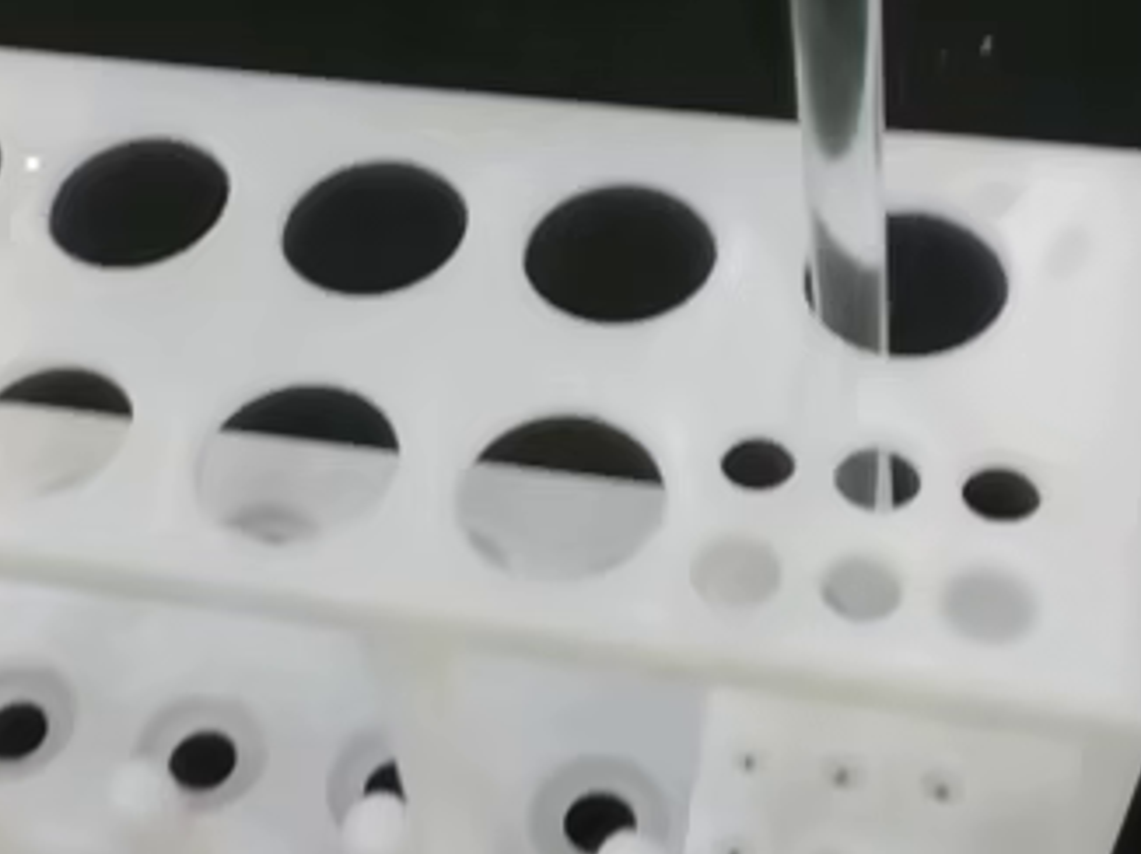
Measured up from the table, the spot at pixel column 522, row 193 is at 89 mm.
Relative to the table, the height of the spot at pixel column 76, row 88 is 88 mm.
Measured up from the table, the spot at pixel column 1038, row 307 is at 89 mm.
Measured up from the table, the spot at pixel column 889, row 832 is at 18 mm.
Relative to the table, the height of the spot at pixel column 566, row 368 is 89 mm.
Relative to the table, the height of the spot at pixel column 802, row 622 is 89 mm.
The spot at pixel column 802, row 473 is 88 mm above the table.
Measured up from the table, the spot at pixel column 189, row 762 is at 0 mm.
